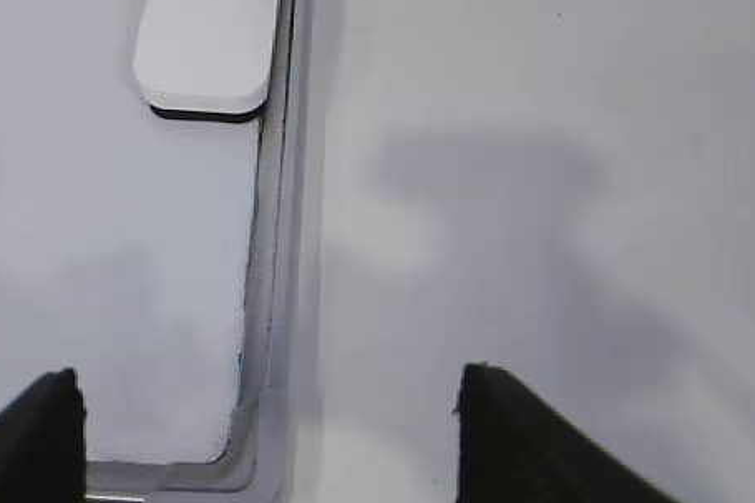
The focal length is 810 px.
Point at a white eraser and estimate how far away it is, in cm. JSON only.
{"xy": [208, 25], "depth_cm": 37.3}
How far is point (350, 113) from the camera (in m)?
0.378
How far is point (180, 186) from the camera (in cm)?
35.1
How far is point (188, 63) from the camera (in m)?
0.362
